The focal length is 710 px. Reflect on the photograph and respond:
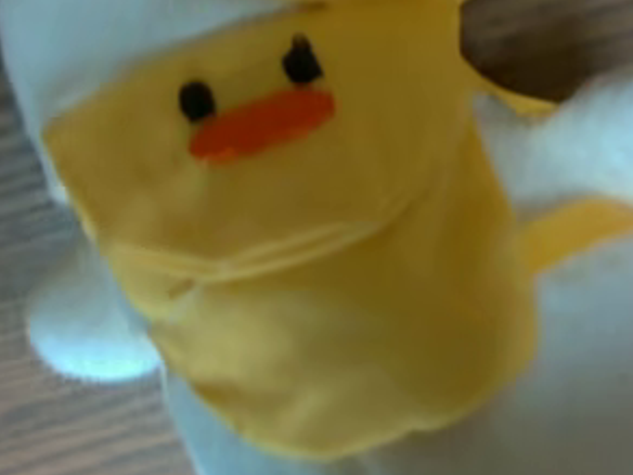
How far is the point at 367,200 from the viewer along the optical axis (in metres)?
0.072

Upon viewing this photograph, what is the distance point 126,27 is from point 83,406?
114 mm

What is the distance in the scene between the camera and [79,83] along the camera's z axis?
76 mm

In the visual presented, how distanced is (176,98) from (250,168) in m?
0.011

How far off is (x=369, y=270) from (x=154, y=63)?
31 mm

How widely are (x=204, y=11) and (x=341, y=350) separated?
3.8cm

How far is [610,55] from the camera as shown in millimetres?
115

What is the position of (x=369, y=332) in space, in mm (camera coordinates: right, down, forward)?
(5, 10, 74)

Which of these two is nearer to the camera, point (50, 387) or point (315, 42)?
point (315, 42)

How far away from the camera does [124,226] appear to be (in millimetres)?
74

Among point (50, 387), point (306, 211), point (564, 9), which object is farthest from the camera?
point (50, 387)

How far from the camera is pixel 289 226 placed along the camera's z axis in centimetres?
7.1

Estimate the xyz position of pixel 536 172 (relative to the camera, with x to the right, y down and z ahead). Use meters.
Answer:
(0.029, -0.009, 0.092)

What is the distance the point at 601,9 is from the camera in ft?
0.360

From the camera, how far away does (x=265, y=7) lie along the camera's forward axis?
7.2 cm

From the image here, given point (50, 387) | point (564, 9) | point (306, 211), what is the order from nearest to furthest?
point (306, 211) < point (564, 9) < point (50, 387)

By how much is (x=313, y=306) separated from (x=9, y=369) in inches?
4.13

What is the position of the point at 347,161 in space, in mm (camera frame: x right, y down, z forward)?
(3, -8, 71)

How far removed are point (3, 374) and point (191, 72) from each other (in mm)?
108

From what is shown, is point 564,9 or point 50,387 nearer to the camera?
point 564,9

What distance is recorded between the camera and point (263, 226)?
7.1cm

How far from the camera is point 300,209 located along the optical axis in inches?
2.80

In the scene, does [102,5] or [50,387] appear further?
[50,387]
